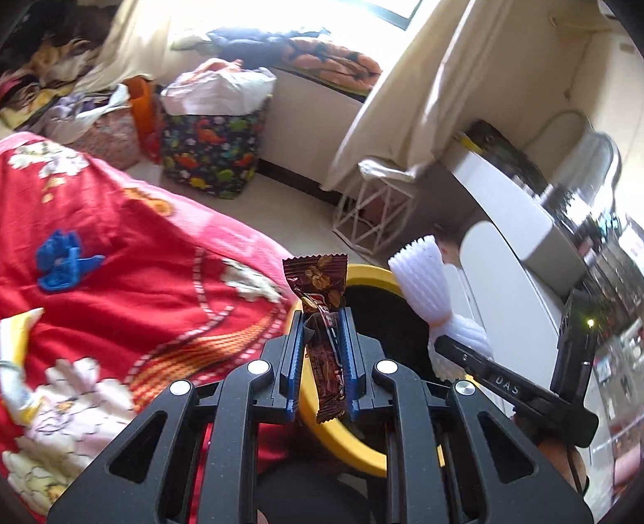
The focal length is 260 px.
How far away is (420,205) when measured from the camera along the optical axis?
1.35 m

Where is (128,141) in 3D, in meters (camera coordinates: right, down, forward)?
(-1.013, -0.627, 0.934)

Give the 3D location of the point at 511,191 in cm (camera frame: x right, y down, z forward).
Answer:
(57.7, -21.2, 59.2)

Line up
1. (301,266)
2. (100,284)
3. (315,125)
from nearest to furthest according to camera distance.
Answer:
1. (301,266)
2. (100,284)
3. (315,125)

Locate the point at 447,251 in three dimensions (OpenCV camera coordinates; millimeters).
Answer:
(570, -49, 1063)

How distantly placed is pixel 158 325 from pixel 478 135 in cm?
147.9

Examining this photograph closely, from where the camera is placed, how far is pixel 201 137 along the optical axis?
89.0 cm

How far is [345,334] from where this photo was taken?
0.314 ft

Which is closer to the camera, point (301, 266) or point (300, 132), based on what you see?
point (301, 266)

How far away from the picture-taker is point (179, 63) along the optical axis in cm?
99.4

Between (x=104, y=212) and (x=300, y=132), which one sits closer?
(x=104, y=212)

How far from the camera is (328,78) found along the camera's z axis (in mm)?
1069

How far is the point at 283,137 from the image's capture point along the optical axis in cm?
129.1

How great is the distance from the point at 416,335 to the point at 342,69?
1288 mm

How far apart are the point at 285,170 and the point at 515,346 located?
139.7 centimetres

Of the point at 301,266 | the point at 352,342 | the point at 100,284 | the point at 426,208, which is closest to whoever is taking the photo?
the point at 352,342

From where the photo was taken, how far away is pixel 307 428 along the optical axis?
184 millimetres

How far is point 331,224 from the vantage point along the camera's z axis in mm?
1396

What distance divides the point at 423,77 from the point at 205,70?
97.0cm

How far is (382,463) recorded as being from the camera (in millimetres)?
157

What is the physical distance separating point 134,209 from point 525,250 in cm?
77.0

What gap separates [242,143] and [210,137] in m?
0.15

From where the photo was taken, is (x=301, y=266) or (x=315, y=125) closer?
(x=301, y=266)
